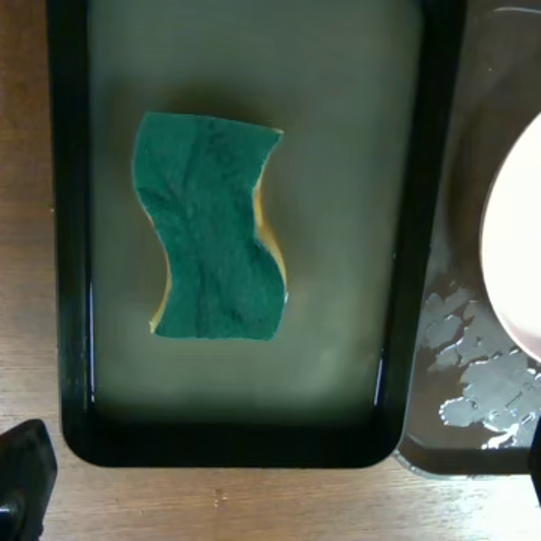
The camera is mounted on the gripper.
Compute the distance along the gripper's forward axis from the finger tips to the tray seen at x=286, y=403. (in cm) Answer in JSON.

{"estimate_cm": 16.8}

Compute the distance along the gripper's forward axis from the finger tips to the sponge seen at x=202, y=155. (in cm) Answer in JSON.

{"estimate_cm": 16.9}

Is the sponge seen at x=202, y=155 on the gripper's right or left side? Answer in JSON.

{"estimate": "left"}

